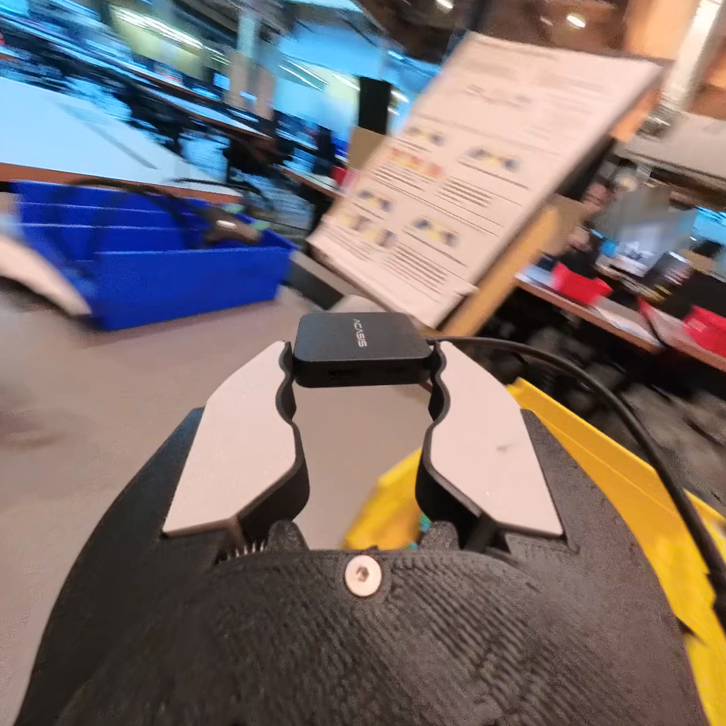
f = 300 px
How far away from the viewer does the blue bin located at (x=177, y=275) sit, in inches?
It's 15.0 in away.
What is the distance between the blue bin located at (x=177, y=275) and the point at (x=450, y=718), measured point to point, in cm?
44.8 cm or so.
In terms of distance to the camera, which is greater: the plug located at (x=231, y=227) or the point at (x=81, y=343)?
The plug located at (x=231, y=227), by depth.
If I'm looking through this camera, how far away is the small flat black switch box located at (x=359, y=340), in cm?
13.4 cm from the camera.
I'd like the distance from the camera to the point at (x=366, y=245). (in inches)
19.6 in from the camera.
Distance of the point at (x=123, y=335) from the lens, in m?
It's 0.369 m away.
